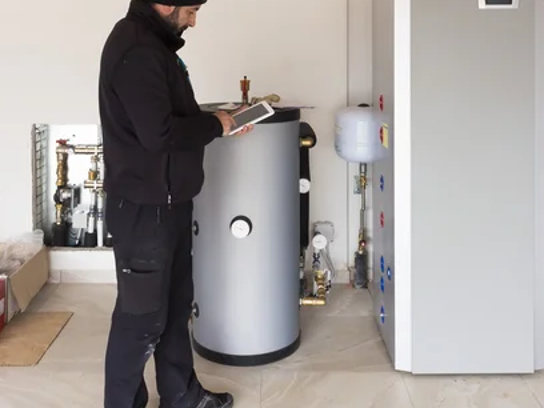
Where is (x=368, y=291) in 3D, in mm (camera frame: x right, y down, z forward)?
(493, 446, 3881)

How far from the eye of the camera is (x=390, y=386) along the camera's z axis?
2780 mm

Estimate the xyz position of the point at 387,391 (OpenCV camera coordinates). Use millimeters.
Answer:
(412, 672, 2736)

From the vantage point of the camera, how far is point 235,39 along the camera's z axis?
12.5 feet

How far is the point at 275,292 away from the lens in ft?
9.66

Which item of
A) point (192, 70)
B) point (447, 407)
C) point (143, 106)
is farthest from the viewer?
point (192, 70)

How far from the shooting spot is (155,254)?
217cm

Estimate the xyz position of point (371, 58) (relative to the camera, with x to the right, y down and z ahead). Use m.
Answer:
(0.51, -0.75, 3.84)

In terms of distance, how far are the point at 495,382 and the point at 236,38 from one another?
2055 millimetres

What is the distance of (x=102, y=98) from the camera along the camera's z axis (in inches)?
83.4

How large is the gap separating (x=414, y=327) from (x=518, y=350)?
0.39 meters

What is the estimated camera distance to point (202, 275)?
9.53 ft

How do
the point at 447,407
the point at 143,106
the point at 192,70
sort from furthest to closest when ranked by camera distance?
the point at 192,70 → the point at 447,407 → the point at 143,106

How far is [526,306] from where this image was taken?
9.22 feet

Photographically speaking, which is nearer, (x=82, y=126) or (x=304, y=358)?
(x=304, y=358)

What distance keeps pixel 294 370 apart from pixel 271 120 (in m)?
0.96

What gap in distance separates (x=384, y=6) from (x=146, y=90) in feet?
4.11

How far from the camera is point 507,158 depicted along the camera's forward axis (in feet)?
8.97

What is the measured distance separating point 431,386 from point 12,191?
240 cm

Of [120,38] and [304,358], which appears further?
[304,358]

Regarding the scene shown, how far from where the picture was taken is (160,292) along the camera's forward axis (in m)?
2.20

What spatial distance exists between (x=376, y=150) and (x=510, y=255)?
72cm

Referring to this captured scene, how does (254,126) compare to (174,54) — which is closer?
(174,54)
